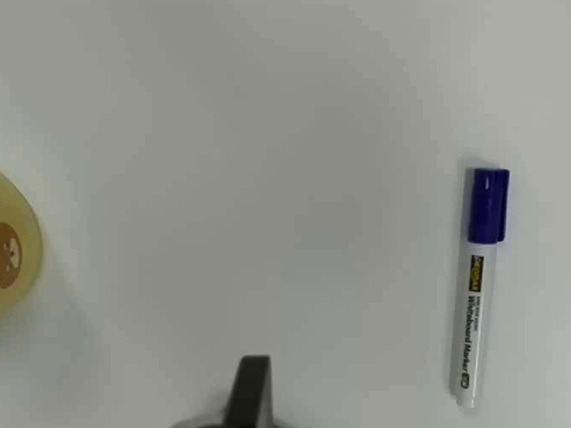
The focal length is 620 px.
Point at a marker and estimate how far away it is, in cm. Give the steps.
Pixel: (489, 178)
Edge pixels: (459, 404), (493, 169)
Apparent span = √((493 - 459)² + (404 - 169)²) = 237 px
Actual span ≈ 13.0 cm
Depth = focal length · actual span / apparent span = 620 · 13.0 / 237 = 34.0 cm
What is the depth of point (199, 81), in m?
0.309
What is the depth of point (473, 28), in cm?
30.4
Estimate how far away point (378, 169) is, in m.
0.323
